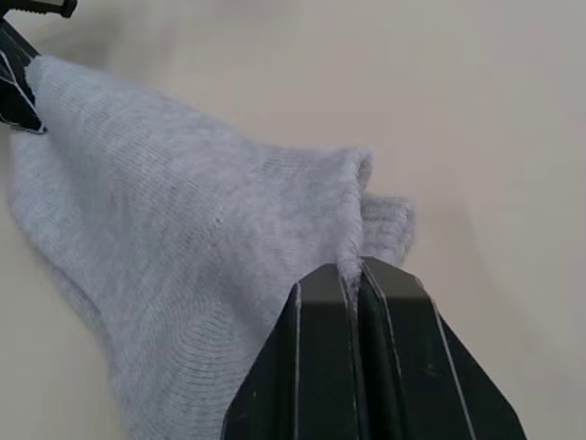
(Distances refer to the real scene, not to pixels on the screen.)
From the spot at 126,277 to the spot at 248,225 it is 5 cm.
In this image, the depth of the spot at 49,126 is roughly 23 cm.
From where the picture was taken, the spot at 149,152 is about 17 cm away.
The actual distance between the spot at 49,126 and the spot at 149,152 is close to 8 cm.
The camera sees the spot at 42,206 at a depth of 22 cm.
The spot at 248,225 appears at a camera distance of 12 cm.
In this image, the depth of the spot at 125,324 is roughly 15 cm.
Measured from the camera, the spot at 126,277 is 16 cm away.
